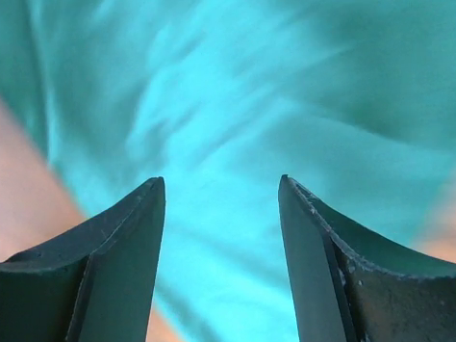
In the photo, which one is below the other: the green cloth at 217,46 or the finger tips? the finger tips
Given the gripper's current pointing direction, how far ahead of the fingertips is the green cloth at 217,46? about 2.8in
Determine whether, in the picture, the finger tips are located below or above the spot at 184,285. above
